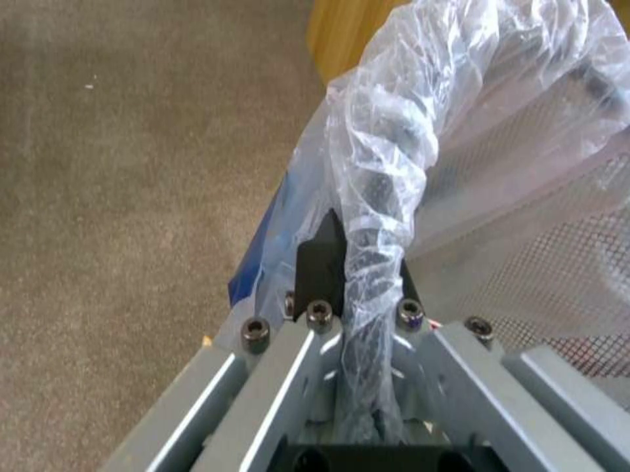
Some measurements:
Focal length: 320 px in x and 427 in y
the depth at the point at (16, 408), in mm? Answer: 356 millimetres
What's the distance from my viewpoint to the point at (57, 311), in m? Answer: 0.407 metres
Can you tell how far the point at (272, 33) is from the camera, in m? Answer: 0.830 metres
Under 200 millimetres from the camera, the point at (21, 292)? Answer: No
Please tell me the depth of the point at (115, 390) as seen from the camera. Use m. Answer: 0.391 metres
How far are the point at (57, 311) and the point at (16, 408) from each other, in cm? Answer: 8.9 centimetres
